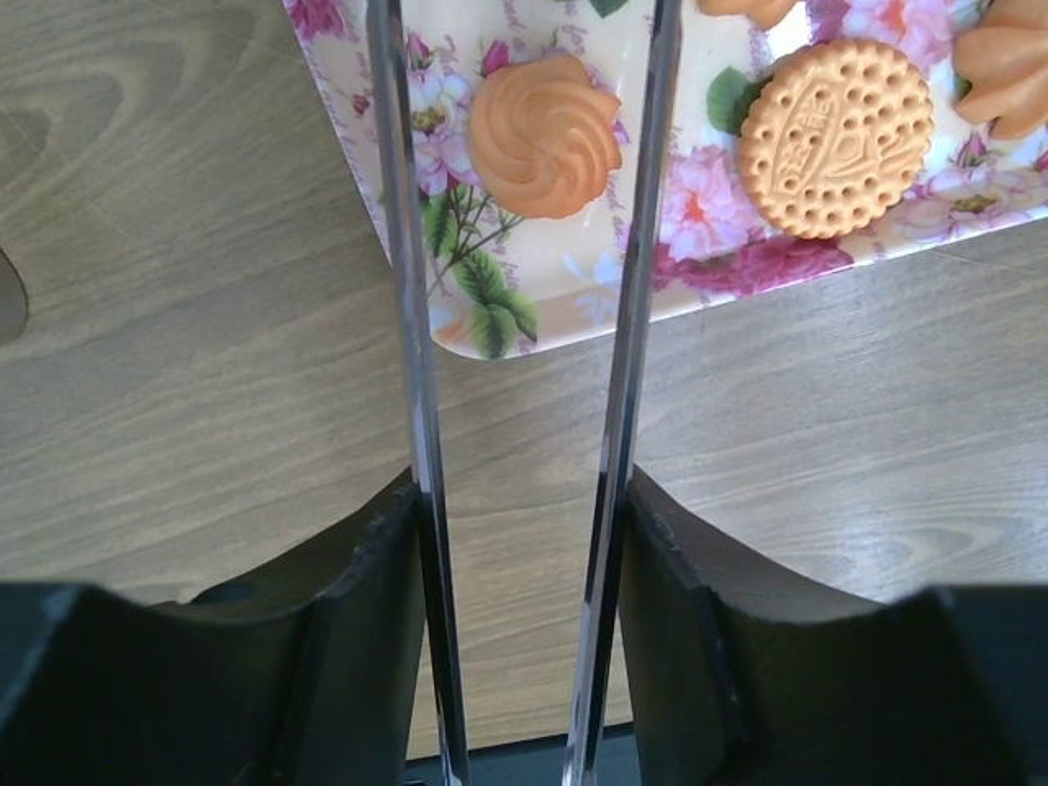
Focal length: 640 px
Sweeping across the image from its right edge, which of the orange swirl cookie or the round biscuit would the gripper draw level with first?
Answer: The round biscuit.
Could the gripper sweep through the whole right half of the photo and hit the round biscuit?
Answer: Yes.
